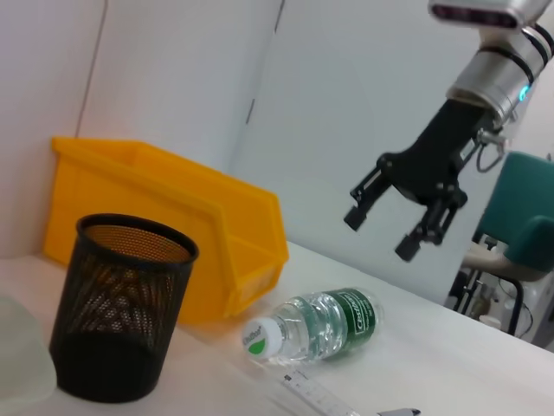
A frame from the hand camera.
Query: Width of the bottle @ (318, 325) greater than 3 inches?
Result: no
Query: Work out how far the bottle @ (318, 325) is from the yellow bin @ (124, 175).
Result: The yellow bin @ (124, 175) lies at a distance from the bottle @ (318, 325) of about 8.6 inches.
